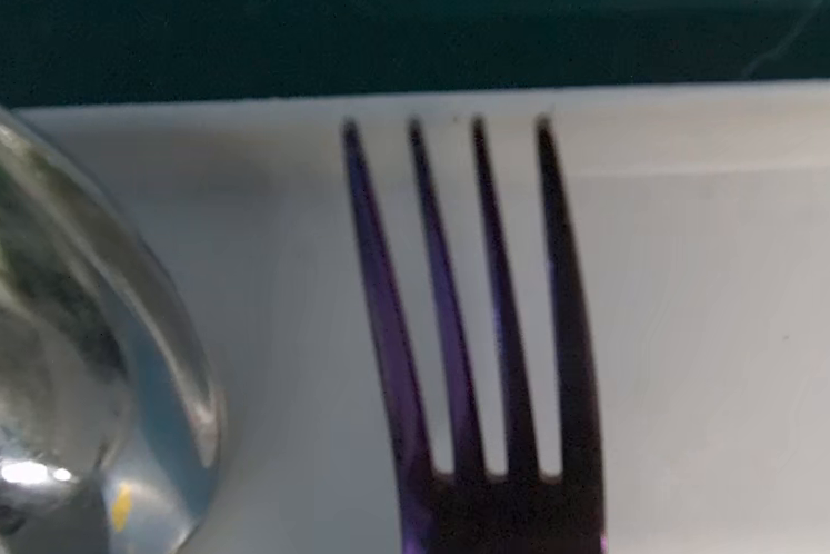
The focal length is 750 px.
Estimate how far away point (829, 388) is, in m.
0.115
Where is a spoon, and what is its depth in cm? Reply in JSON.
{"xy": [12, 334], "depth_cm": 8.4}
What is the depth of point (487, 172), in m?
0.100
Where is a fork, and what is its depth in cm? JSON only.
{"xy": [501, 533], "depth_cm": 8.7}
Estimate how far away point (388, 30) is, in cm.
9.8
